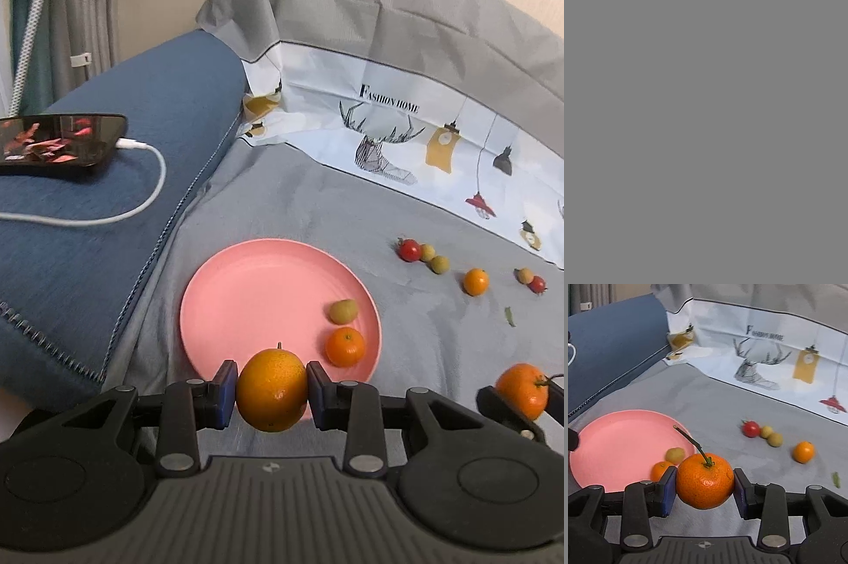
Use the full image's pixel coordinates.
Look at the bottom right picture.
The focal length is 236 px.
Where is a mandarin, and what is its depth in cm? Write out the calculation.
Position in the image: (704, 480)
Opposite edges: (677, 469), (732, 471)
Span in the image = √((732 − 677)² + (471 − 469)²) = 55 px
Real span ≈ 3.1 cm
Depth = focal length × real span / span in the image = 236 × 3.1 / 55 = 13.3 cm
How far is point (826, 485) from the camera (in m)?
0.351
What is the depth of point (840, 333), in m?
0.558
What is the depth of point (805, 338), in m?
0.588
